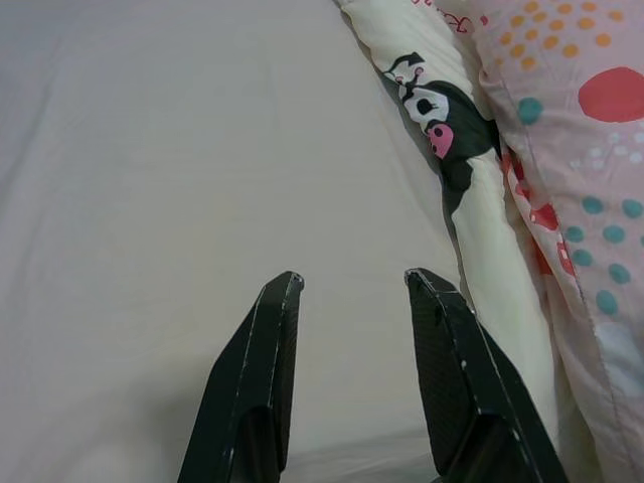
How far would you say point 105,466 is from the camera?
0.315m

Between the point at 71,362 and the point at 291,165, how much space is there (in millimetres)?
283

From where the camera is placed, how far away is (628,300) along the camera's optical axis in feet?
0.971

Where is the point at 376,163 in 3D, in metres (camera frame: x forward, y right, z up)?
(0.472, 0.058, 0.090)

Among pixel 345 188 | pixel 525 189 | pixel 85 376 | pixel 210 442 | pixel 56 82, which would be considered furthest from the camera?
pixel 56 82

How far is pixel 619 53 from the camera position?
0.372 meters

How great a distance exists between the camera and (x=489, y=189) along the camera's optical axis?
410 mm

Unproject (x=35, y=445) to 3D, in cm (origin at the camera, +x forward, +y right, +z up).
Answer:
(32.3, -23.1, -16.2)

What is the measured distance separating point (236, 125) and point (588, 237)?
381mm

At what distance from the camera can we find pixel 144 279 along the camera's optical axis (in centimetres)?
38.4

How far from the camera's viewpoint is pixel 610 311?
0.301 metres

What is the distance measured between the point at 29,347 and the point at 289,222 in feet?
0.846

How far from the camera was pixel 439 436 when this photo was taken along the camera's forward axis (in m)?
0.081

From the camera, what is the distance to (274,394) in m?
0.071

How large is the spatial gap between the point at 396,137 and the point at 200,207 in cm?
24.8

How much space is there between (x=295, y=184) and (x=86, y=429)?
289 millimetres

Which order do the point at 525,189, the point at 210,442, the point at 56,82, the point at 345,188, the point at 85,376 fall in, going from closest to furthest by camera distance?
the point at 210,442, the point at 85,376, the point at 525,189, the point at 345,188, the point at 56,82

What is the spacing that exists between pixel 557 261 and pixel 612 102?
15.1 centimetres

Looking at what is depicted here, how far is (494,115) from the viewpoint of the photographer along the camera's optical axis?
46.4cm

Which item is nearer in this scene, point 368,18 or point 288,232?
point 288,232

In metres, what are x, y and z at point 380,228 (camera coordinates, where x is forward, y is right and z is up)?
(0.421, 0.056, 0.013)

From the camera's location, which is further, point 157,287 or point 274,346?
point 157,287
